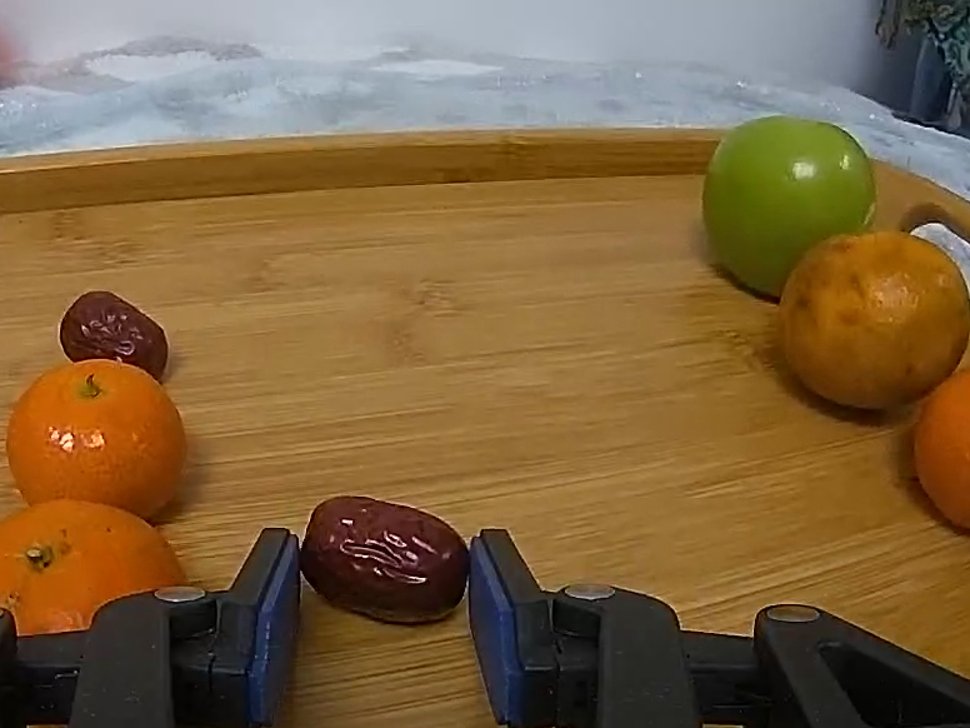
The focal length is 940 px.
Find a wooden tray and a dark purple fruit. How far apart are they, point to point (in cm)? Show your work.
Wooden tray: at (489, 332), depth ≈ 25.7 cm
Dark purple fruit: at (391, 563), depth ≈ 16.2 cm
Difference across the image ≈ 4.9 cm
Depth difference = 25.7 - 16.2 = 9.5 cm
Total distance = √(difference across the image² + depth difference²) = √(4.9² + 9.5²) = 10.7 cm
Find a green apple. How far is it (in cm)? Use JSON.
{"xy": [786, 184], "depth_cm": 26.2}
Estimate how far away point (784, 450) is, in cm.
22.0
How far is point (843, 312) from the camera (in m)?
0.213
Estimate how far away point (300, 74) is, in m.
0.518
